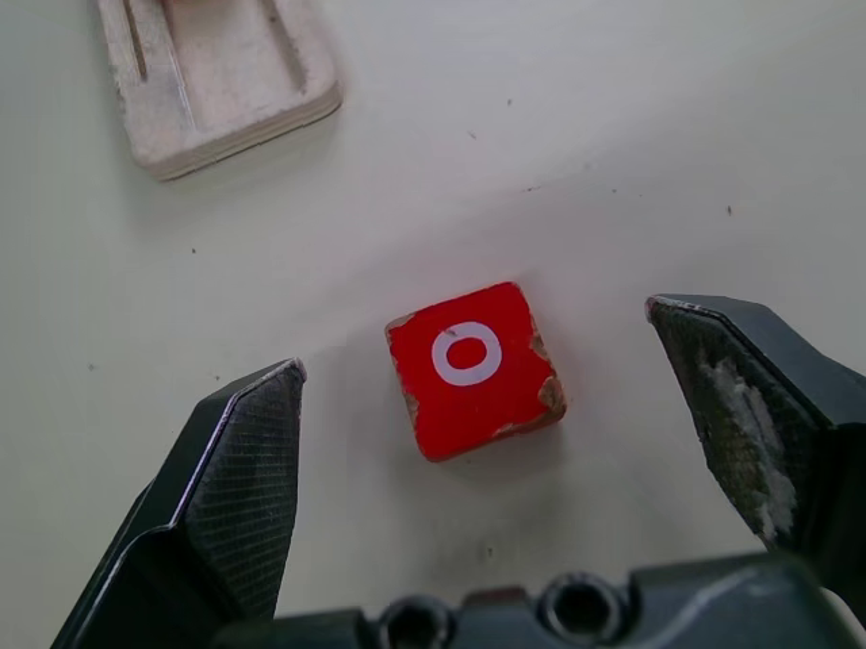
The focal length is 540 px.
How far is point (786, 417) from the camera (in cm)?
6.4
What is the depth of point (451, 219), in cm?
13.9
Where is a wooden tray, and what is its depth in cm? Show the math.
Position in the image: (214, 75)
Edges: (118, 93), (325, 46)
Size in the image = √((325 − 118)² + (93 − 46)²) = 212 px
Physical size ≈ 6.0 cm
Depth = focal length × physical size / size in the image = 540 × 6.0 / 212 = 15.3 cm
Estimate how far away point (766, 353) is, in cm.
6.9
